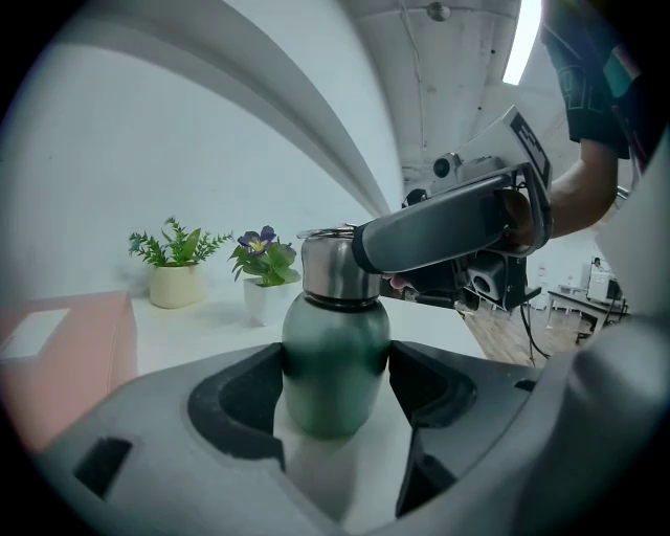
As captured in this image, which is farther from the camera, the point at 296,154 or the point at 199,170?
the point at 296,154

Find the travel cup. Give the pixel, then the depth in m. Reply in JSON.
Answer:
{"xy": [336, 366], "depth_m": 0.067}

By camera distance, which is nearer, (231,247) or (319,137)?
(231,247)

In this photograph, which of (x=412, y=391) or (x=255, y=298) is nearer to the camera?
(x=412, y=391)

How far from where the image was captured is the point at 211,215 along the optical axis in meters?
0.360

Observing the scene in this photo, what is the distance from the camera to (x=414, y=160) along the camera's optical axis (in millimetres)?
2992

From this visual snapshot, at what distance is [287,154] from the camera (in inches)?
21.66

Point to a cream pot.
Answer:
[179, 271]

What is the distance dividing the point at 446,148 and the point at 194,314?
13.184 feet

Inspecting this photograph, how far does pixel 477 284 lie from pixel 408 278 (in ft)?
0.200

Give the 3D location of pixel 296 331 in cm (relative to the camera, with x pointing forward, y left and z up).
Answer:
(7.3, 1.8, -3.1)

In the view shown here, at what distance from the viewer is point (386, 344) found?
7.7 centimetres

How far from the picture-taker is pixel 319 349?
6.8 cm

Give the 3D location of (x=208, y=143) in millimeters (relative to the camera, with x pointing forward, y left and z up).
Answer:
(294, 340, 336)

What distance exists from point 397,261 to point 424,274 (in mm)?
96

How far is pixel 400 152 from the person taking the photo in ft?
9.249

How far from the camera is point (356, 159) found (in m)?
0.882

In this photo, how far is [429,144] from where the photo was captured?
7.729 ft

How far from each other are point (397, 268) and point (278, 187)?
0.628m
